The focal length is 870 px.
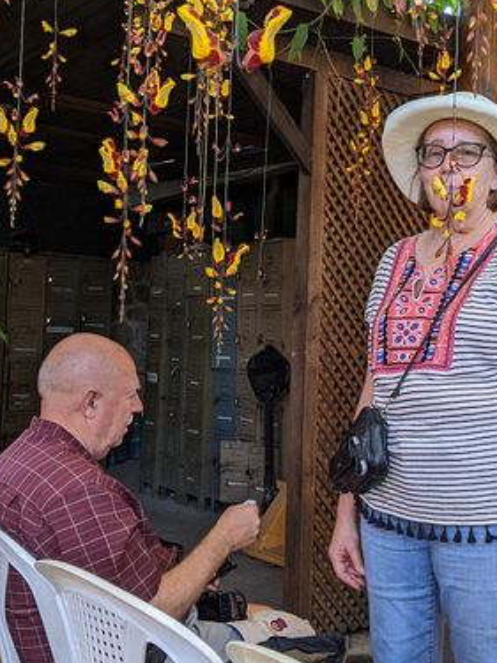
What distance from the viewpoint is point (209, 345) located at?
22.4ft

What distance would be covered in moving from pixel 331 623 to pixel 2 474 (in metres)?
2.32

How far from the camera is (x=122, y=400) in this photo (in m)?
1.94

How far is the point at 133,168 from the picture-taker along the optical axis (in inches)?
73.1

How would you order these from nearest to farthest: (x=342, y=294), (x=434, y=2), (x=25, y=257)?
(x=434, y=2)
(x=342, y=294)
(x=25, y=257)

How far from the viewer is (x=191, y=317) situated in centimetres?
705

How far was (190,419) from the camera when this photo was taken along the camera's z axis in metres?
7.00

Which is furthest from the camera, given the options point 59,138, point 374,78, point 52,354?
point 59,138

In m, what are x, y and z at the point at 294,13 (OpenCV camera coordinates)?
(0.18, -1.24, 3.34)

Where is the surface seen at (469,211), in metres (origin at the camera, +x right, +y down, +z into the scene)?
(0.43, -0.24, 1.68)

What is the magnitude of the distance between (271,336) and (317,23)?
3127mm

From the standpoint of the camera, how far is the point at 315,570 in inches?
145

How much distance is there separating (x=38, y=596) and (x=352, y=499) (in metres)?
0.70

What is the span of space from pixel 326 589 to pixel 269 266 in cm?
306

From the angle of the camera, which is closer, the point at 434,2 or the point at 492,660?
the point at 492,660

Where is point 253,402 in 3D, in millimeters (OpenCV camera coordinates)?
(41, 516, 6360)

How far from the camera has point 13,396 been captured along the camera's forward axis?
7.97 m

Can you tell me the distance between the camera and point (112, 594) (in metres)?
1.28

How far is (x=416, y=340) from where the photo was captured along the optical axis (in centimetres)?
168

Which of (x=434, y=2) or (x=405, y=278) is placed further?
(x=434, y=2)

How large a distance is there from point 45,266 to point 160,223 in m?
1.15

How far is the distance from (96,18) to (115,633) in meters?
3.00
